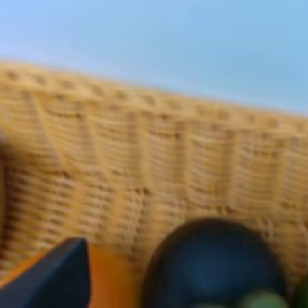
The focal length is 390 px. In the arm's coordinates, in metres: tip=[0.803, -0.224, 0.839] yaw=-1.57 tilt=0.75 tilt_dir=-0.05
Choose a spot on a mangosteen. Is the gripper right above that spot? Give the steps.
Mangosteen: pixel (212, 256)
Where the gripper would land: (208, 269)
Offset right in the image: about 0.001 m
Offset up in the image: about 0.006 m
Image right, in the arm's axes = (cos(yaw), sin(yaw)) = (cos(-1.57), sin(-1.57)) = (0.001, -1.000)
Image up, in the arm's axes = (-sin(yaw), cos(yaw)) = (1.000, 0.001)
Move = offset right * image right + offset up * image up = 0.001 * (0.001, -1.000) + 0.006 * (1.000, 0.001) = (0.006, -0.001) m
New position = tip + move = (0.803, -0.224) + (0.006, -0.001) = (0.809, -0.225) m
Distance to move = sqrt(0.006^2 + (-0.001)^2) = 0.006 m
Lined up (within 0.02 m)? 0.006 < 0.02, so yes
